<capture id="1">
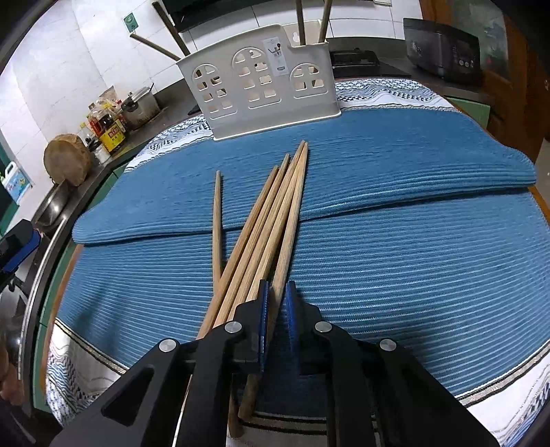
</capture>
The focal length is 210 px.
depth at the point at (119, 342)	0.14 m
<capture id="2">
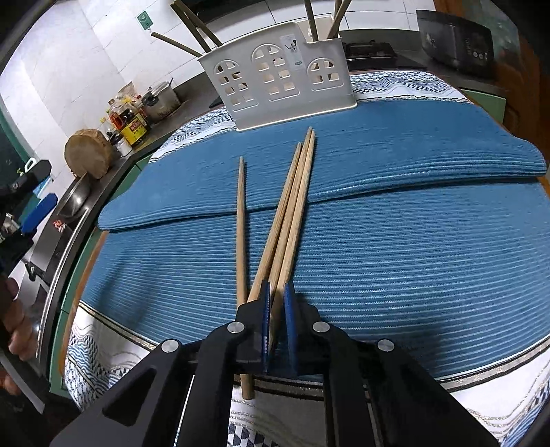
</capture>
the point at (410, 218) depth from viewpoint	0.14 m
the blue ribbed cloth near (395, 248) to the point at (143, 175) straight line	0.46 m
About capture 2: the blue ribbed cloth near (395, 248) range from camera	0.13 m
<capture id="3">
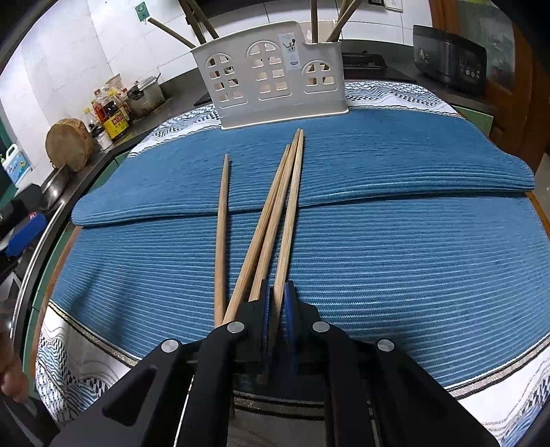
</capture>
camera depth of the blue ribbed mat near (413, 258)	0.12 m
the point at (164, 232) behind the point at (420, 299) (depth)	0.09 m
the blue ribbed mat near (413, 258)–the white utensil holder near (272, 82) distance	0.25 m
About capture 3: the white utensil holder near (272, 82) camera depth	0.22 m
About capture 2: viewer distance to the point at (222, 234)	0.20 m
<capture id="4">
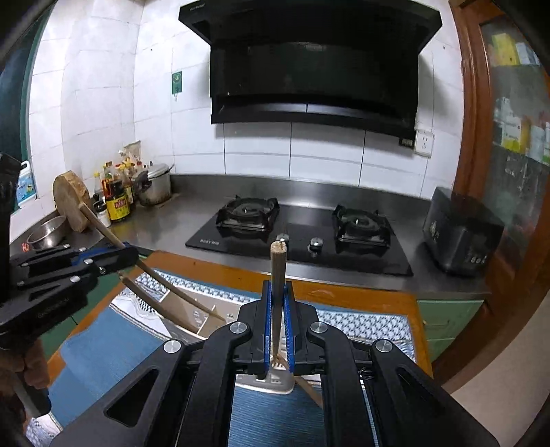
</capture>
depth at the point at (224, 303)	0.27 m
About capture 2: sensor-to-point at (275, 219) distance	0.17 m
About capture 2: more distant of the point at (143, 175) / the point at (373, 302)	the point at (143, 175)
